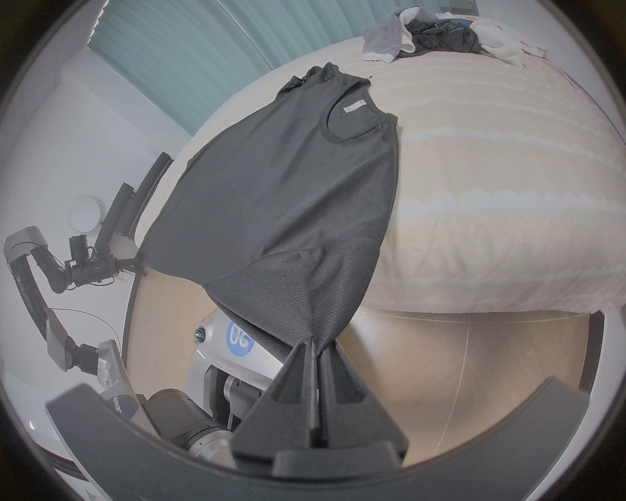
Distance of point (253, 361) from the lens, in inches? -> 11.7 in.
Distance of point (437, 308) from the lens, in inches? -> 6.8 in.
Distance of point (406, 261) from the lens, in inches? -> 5.0 in.
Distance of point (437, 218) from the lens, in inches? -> 4.1 in.
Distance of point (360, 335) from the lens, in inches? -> 18.2 in.
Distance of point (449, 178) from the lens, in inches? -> 4.0 in.
